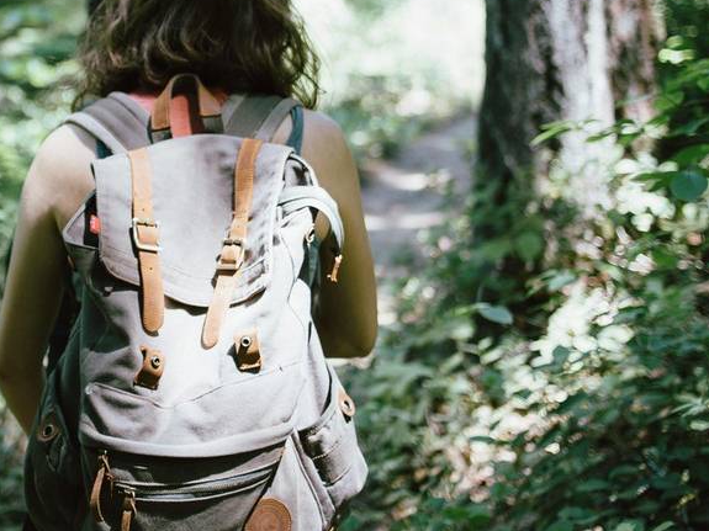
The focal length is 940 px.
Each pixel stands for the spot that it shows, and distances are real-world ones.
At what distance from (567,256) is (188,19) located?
116 inches

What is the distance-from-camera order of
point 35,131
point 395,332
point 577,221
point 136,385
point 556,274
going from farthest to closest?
1. point 35,131
2. point 395,332
3. point 577,221
4. point 556,274
5. point 136,385

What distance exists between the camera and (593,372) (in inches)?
146

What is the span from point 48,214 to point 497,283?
305 cm

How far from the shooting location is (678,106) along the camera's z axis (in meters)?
2.85

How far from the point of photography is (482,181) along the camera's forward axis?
4.85m

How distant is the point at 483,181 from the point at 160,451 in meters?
3.61

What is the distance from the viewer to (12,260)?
5.81 ft

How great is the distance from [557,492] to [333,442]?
1.83 meters

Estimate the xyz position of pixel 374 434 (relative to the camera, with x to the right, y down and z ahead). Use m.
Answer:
(0.08, 0.76, 4.36)

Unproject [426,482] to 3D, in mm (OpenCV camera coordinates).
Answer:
(289, 914, 4149)

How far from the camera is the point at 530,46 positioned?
4545mm

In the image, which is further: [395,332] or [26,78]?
[26,78]

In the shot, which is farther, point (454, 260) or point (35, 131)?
point (35, 131)

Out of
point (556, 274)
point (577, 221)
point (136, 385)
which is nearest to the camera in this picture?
point (136, 385)

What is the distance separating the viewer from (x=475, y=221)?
4.77m

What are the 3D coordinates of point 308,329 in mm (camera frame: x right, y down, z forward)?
(-81, 111, 1661)

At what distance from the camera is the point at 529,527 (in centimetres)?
333

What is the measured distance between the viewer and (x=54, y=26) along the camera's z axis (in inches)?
348

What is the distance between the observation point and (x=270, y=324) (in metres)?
1.57

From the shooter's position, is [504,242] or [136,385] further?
[504,242]

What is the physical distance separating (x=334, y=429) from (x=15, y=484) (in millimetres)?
3192

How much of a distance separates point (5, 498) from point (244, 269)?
3137 mm
